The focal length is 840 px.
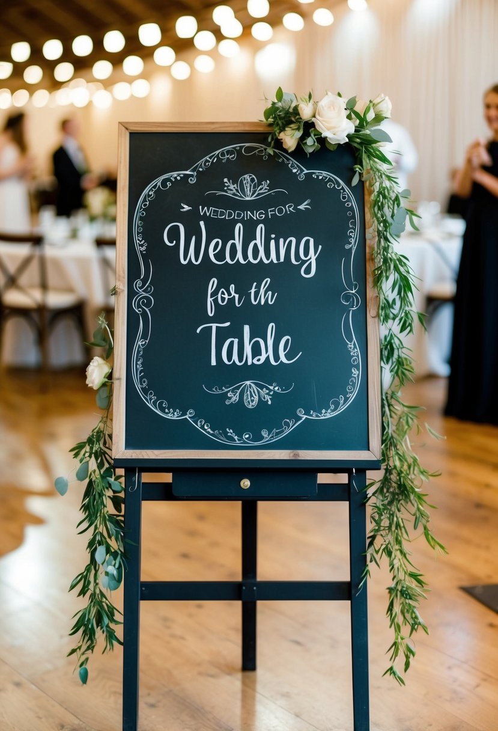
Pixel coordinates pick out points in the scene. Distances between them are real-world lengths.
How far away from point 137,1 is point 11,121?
441 centimetres

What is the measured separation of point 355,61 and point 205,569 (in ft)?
21.7

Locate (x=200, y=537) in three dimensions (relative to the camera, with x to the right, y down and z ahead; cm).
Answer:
(-17, 61, 300)

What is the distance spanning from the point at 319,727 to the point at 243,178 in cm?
123

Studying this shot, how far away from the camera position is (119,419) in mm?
1673

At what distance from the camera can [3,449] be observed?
4.02 metres

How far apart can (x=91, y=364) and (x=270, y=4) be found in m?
7.30

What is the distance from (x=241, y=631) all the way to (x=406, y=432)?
2.90 feet

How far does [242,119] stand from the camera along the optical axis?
6.26 metres

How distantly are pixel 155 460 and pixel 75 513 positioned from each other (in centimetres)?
168

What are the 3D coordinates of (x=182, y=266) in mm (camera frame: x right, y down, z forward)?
(-135, -202, 1704)

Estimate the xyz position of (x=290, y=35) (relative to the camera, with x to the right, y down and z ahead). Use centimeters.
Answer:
(40, -320, 812)

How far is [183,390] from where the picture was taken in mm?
1696

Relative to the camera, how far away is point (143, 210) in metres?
1.70

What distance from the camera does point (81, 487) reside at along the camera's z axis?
11.6 feet

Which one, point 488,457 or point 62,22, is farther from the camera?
point 62,22

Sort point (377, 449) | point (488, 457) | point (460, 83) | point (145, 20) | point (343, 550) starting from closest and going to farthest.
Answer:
point (377, 449)
point (343, 550)
point (488, 457)
point (460, 83)
point (145, 20)

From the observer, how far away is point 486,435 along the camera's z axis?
13.8 feet

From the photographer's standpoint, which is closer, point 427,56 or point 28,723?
point 28,723

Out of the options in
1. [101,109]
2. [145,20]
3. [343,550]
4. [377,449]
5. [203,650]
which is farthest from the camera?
[101,109]

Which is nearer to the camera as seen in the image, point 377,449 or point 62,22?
point 377,449

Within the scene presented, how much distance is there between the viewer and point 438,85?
7938mm

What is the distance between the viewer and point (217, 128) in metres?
1.69
